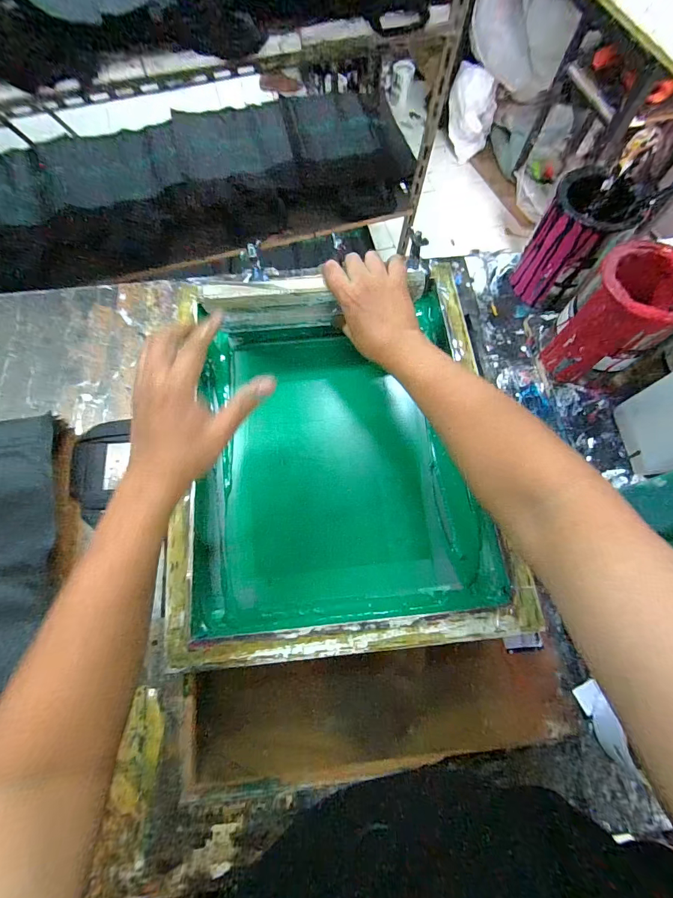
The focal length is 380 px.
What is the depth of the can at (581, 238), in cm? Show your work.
Endpoints: (622, 176), (535, 311)
Actual size ~ 22.4 cm
Apparent size = sqrt((622 - 535)**2 + (311 - 176)**2) = 161 px
Depth = focal length * actual size / apparent size = 380 * 22.4 / 161 = 52.9 cm
